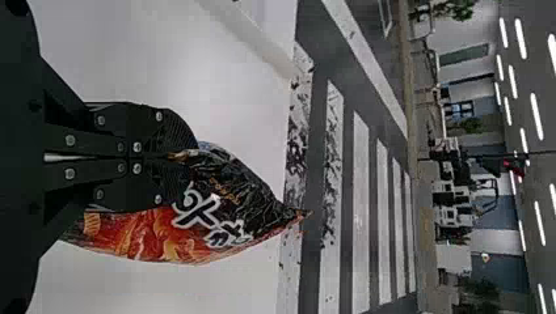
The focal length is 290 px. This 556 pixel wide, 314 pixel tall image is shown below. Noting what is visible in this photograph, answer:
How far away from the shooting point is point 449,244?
292.47 inches

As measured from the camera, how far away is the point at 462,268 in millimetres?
7293

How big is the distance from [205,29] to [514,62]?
11.605 meters

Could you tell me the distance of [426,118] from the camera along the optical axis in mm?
8577

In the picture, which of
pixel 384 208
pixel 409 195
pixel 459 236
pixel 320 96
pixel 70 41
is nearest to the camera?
pixel 70 41

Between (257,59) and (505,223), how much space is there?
15610 millimetres

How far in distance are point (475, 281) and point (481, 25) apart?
10.623 meters

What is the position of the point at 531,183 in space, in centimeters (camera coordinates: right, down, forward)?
(761.2, 86.0, 862.3)

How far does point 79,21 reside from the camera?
1.110 feet

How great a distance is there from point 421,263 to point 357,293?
3.654m

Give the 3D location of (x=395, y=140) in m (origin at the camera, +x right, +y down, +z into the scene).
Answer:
(2.075, -0.279, 5.228)

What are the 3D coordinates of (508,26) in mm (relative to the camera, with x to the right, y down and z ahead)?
(7367, -4227, 9225)

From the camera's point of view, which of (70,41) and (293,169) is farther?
(293,169)

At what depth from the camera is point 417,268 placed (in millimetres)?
5656

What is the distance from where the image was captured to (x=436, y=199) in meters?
8.252

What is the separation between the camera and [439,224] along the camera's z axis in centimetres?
811.2

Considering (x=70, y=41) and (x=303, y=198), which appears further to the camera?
(x=303, y=198)

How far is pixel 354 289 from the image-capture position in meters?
2.889

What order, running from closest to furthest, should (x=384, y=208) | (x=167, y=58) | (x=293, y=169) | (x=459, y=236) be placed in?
(x=167, y=58)
(x=293, y=169)
(x=384, y=208)
(x=459, y=236)

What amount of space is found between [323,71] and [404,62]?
16.022ft

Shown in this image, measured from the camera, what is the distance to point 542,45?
626.8 centimetres

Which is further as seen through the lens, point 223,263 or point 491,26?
point 491,26

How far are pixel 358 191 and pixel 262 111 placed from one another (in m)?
2.877
